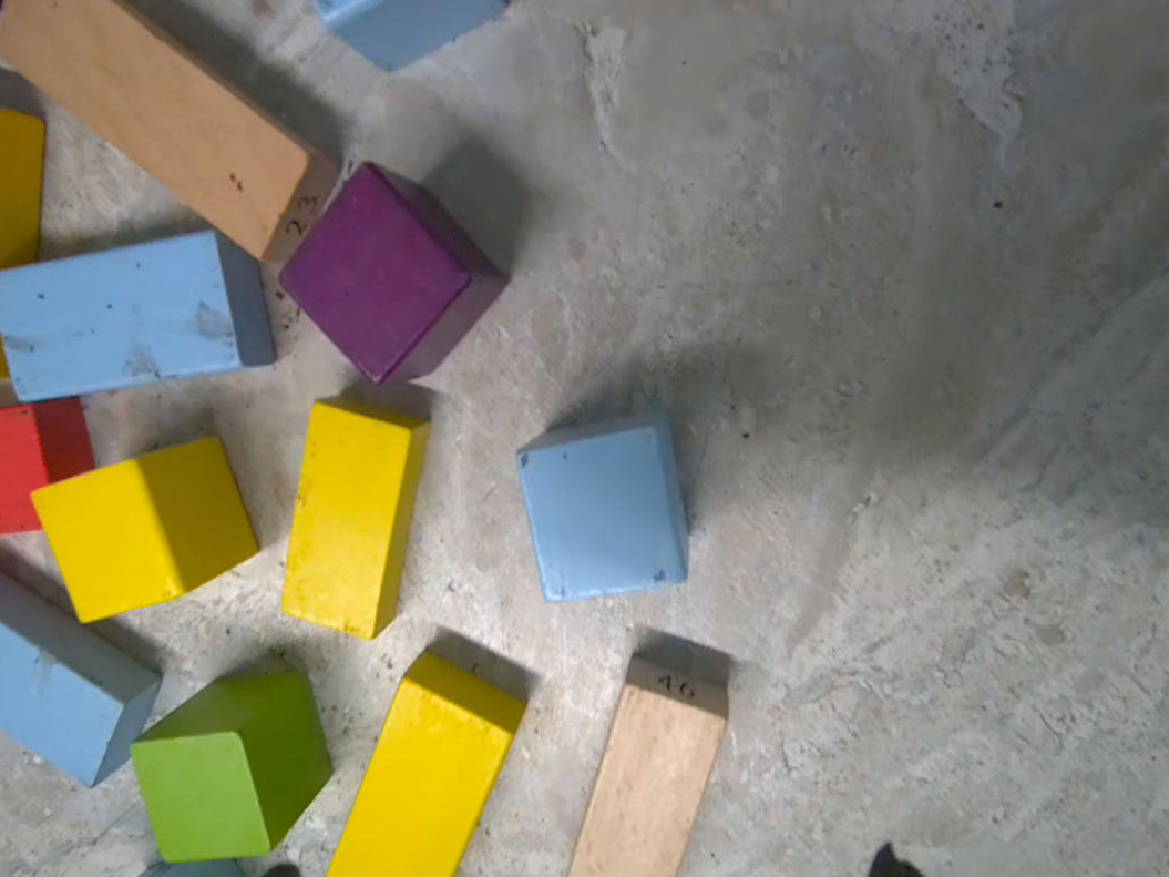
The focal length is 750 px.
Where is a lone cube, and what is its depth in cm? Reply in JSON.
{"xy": [604, 508], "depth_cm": 14.9}
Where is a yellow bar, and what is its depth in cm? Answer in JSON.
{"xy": [351, 513], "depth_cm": 17.5}
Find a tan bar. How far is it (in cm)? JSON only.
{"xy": [639, 813], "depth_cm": 17.7}
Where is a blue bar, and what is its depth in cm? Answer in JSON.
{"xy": [127, 317], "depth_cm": 17.2}
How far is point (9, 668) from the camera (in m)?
0.196
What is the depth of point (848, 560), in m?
0.173
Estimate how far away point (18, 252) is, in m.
0.182
